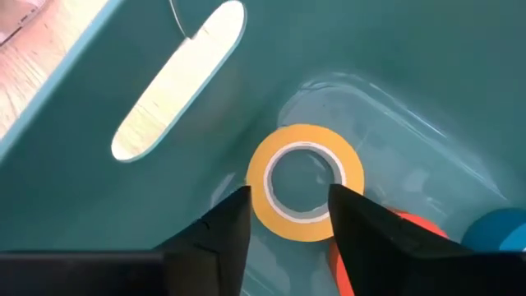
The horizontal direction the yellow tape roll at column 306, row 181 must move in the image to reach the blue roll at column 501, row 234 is right.
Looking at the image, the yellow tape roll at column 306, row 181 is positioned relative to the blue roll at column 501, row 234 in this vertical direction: up.
